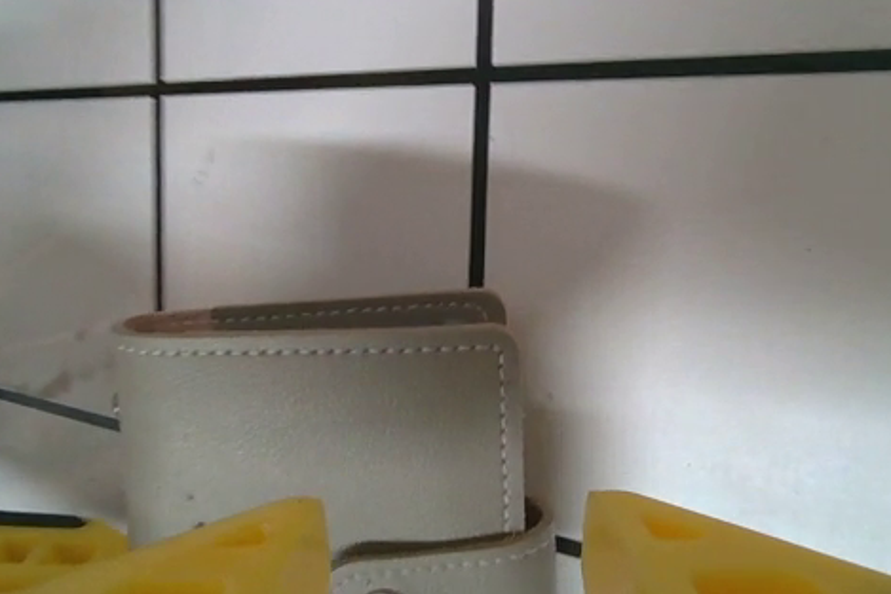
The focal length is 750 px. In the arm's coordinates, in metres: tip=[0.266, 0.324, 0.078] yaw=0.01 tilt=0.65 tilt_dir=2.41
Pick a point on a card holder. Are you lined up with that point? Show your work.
Card holder: at (377, 405)
Going straight down, the gripper lands at: (616, 410)
Offset right in the image ~ -0.028 m
Offset up in the image ~ 0.008 m
Image right, in the arm's axes = (cos(yaw), sin(yaw)) = (cos(0.01), sin(0.01)) = (1.000, 0.010)
Image up, in the arm's axes = (-sin(yaw), cos(yaw)) = (-0.010, 1.000)
Move = offset right * image right + offset up * image up = -0.028 * (1.000, 0.010) + 0.008 * (-0.010, 1.000) = (-0.028, 0.008) m
New position = tip + move = (0.266, 0.324) + (-0.028, 0.008) = (0.238, 0.332) m
Length of the move = sqrt((-0.028)**2 + 0.008**2) = 0.029 m
Lined up (within 0.02 m)? 0.029 >= 0.02, so no
